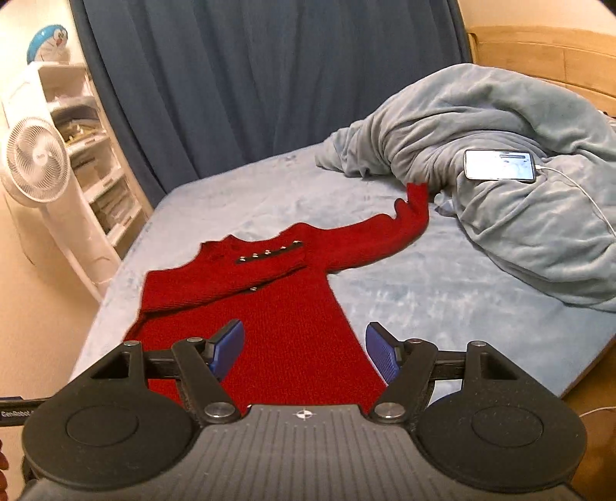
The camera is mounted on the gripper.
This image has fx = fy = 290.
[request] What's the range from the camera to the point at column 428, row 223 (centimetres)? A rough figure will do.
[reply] 65 centimetres or so.
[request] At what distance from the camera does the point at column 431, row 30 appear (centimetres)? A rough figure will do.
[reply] It's roughly 115 centimetres from the lens.
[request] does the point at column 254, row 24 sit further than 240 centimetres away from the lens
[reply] no
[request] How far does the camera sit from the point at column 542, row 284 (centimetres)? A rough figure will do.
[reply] 39 centimetres or so.
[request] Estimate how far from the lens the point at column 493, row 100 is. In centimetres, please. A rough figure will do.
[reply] 53 centimetres from the camera.
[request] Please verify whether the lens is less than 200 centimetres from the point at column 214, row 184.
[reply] yes
